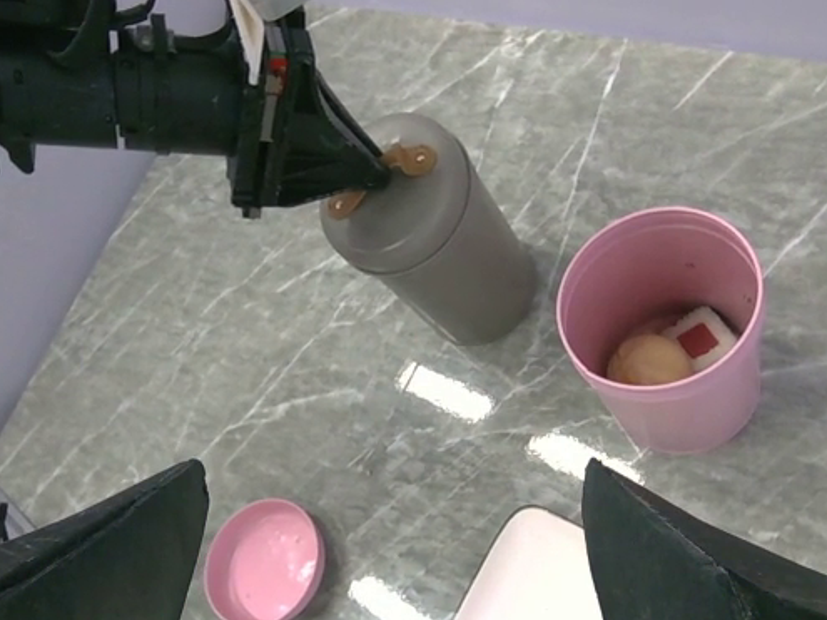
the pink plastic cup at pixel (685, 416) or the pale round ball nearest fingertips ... The pink plastic cup.
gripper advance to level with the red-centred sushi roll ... 24.1cm.
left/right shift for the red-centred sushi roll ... 20.0cm right.
